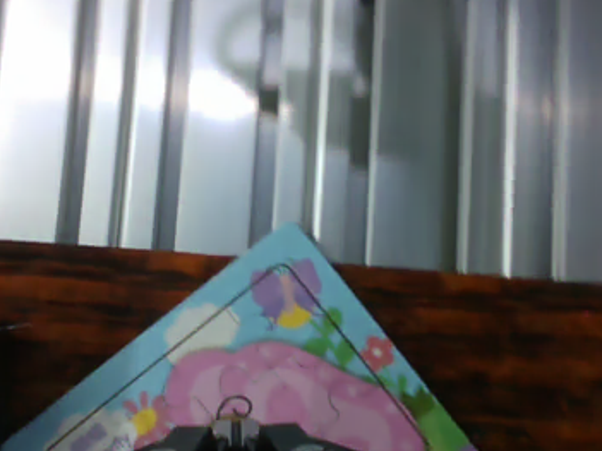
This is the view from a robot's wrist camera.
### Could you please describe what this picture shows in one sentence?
A colourful board with a light blue border, flowers and a large pink shape lies at an angle on a dark reddish-brown wood-look surface, in front of shiny ridged metal, with part of a gripper at the bottom edge.

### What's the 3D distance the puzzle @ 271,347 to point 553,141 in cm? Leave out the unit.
14.8

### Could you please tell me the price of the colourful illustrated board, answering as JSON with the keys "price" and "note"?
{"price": null, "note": "The price can't be told from the photo."}

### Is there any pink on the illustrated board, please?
Yes, there is.

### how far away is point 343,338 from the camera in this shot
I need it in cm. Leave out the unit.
31.3

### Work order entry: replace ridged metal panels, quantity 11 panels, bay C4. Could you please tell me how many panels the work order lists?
11 panels

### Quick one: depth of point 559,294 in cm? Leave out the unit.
32.7

